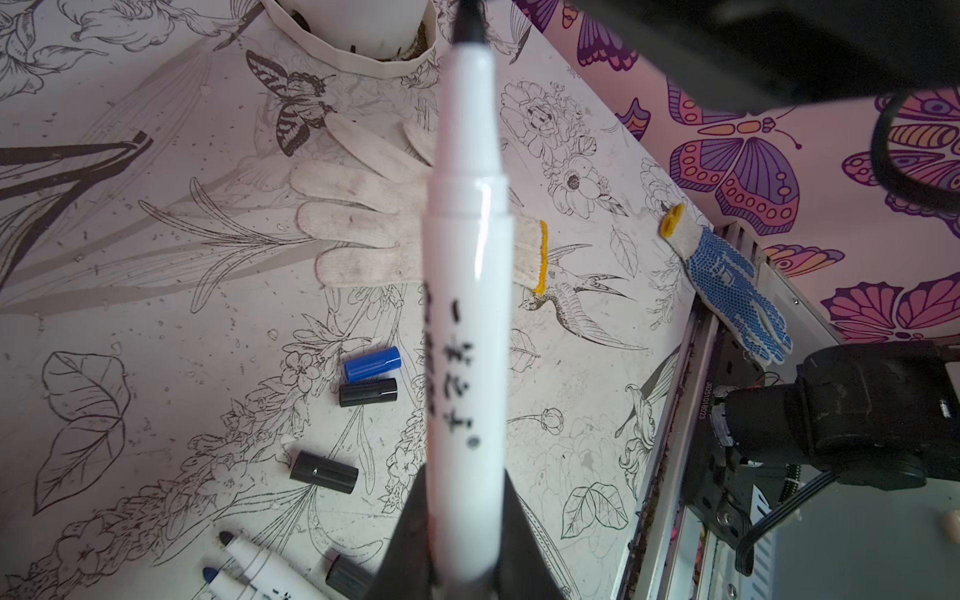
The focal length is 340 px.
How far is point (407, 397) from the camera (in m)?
0.226
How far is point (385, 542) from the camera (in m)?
0.194
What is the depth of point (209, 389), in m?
0.182
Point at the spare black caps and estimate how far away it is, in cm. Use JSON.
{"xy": [368, 392], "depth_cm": 20.5}
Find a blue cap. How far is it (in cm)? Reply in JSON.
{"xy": [371, 362], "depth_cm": 21.1}
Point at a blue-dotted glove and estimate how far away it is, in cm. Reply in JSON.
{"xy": [736, 290], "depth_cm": 40.9}
